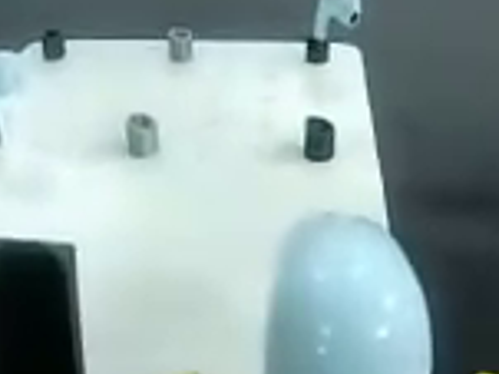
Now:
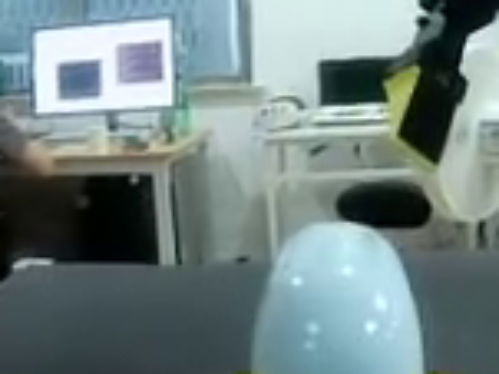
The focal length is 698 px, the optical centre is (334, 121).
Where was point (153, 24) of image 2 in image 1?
out of view
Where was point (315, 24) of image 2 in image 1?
out of view
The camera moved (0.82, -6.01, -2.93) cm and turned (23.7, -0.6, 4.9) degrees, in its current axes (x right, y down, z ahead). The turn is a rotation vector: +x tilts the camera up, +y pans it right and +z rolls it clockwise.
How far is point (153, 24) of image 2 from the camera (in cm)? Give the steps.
Same point in image 1: out of view, so can't triangulate
Depth ≈ 229.6 cm
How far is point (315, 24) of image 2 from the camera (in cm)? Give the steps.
Same point in image 1: out of view, so can't triangulate
Depth ≈ 283.4 cm
